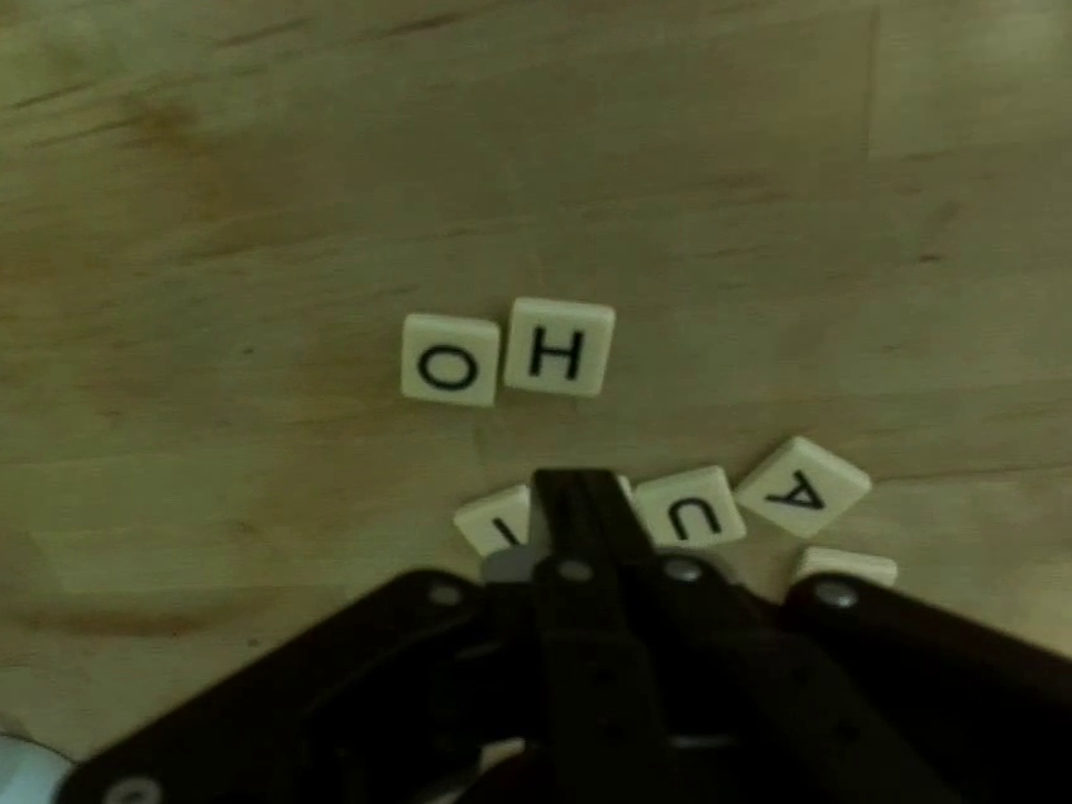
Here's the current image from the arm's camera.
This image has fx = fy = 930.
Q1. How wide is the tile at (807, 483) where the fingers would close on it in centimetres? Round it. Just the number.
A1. 2

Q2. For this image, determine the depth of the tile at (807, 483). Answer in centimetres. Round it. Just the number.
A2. 19

